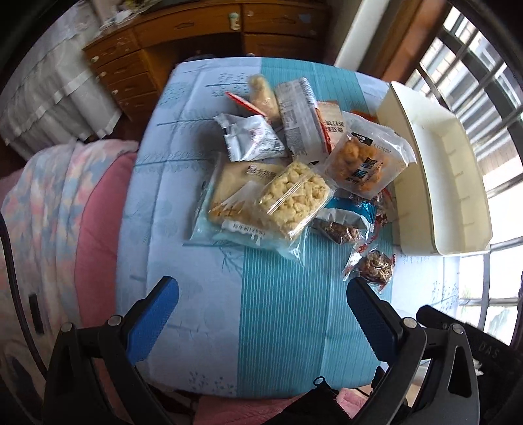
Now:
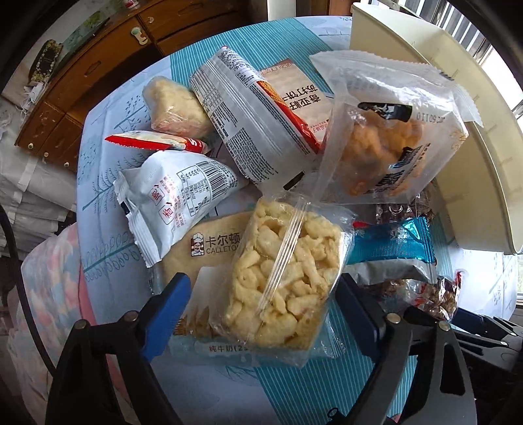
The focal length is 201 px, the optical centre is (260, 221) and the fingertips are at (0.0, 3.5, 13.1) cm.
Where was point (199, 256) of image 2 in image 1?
[251, 175]
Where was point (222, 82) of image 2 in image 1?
[296, 99]
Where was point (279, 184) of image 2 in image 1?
[305, 161]
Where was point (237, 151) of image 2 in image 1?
[290, 136]
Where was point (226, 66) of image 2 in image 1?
[302, 90]
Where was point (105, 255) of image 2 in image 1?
[167, 159]
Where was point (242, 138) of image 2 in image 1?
[296, 131]
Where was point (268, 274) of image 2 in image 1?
[289, 188]
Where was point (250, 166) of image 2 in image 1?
[295, 146]
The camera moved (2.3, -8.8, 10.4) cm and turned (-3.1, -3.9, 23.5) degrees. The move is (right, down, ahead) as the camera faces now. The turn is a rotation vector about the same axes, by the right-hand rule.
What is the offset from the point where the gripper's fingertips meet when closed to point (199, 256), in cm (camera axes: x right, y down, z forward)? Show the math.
Same point in image 1: (251, 175)
Lens distortion: small
Corrected for the turn = (251, 175) rotated by (3.1, 3.9, -23.5) degrees = (244, 169)
Parallax in y = 169 - 256 = -87 px
Pixels from centre = 169 - 221 = -52 px
Depth = (focal length * move down - pixels from centre * move ahead) / parallax = (201 * (-8.8) - (-52) * 10.4) / (-87) = (-1768.8 - (-540.8)) / (-87) = -1228 / (-87) = 14.1 cm
Right of the camera = (x - centre x) * depth / focal length = (199 - 260) * 14.1 / 201 = -4.3 cm
Down from the camera = (y - centre y) * depth / focal length = (256 - 221) * 14.1 / 201 = 2.5 cm
From the fingertips = (right, down, depth) - fingertips = (-4.3, 2.5, 14.1) - (0.0, 3.5, 13.1) = (-4.3, -1.0, 1.0) cm
Would closing now pinch that exact spot? maybe
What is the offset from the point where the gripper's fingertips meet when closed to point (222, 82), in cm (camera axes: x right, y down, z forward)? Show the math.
Same point in image 1: (296, 99)
Lens distortion: too large to triangulate
Depth: about 14.2 cm
Right of the camera: about -3.2 cm
Down from the camera: about -12.1 cm
From the fingertips = (right, down, depth) - fingertips = (-3.2, -12.1, 14.2) - (0.0, 3.5, 13.1) = (-3.2, -15.6, 1.1) cm
Would closing now pinch that exact spot? no
